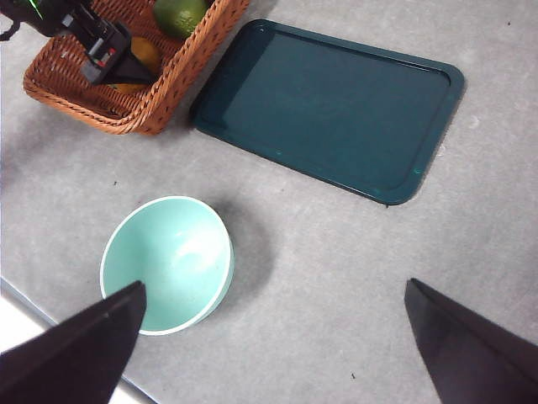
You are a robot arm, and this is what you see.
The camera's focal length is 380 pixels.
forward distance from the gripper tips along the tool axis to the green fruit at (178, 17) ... 14.8in
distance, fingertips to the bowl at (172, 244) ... 11.4in
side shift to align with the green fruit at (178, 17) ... left: 4.3in
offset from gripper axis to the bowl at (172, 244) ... left: 4.2in and down: 4.4in
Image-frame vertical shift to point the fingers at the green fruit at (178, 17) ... up
